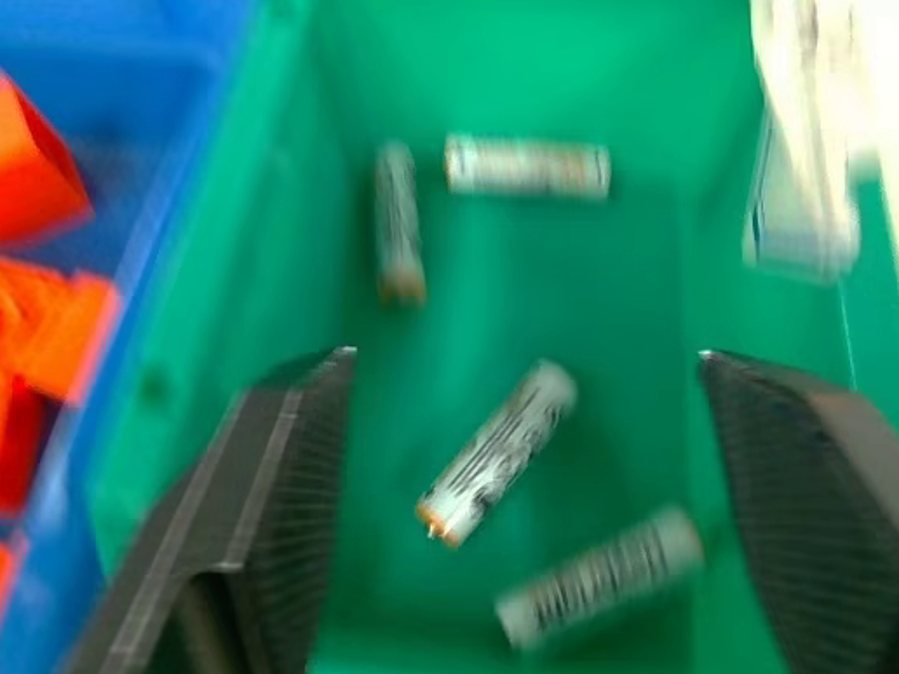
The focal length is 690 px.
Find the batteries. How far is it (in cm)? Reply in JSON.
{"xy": [497, 448], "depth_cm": 19.5}
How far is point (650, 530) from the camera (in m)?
0.182
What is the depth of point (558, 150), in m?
0.240
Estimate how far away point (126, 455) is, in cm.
11.6
